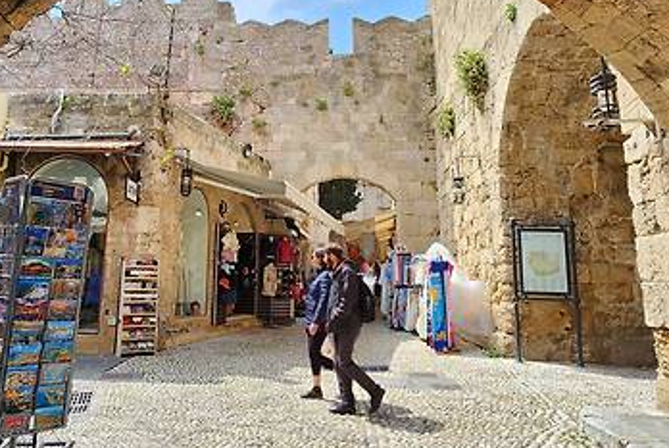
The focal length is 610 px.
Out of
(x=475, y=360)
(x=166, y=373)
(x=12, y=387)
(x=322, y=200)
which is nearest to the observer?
(x=12, y=387)

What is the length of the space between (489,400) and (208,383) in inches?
113

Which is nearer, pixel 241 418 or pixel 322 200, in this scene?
pixel 241 418

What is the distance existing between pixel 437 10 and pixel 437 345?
291 inches

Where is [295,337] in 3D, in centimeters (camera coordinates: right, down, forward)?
(-74, 199, 1126)

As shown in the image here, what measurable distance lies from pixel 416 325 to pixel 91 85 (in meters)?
9.47

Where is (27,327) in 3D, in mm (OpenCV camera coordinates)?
(-1715, 569, 3392)

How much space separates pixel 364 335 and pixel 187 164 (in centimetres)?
472

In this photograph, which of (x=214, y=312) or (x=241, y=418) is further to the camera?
(x=214, y=312)

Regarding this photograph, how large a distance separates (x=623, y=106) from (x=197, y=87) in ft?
41.1

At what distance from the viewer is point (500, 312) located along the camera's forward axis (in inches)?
349

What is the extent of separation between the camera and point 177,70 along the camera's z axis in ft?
52.3

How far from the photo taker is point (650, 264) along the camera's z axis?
17.2 ft

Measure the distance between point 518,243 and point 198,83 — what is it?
1052 cm

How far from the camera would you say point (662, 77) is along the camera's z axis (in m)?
4.19

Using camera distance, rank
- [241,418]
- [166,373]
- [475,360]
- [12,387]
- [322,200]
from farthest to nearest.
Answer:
[322,200]
[475,360]
[166,373]
[241,418]
[12,387]

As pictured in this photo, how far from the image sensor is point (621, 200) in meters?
8.55

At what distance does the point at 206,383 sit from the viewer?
667cm

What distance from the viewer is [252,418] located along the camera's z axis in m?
5.32

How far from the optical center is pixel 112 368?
24.6 feet

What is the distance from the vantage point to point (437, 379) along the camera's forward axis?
23.4 ft

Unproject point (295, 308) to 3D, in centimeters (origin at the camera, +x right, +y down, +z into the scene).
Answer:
(-97, 193, 1467)

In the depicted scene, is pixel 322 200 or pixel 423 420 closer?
pixel 423 420
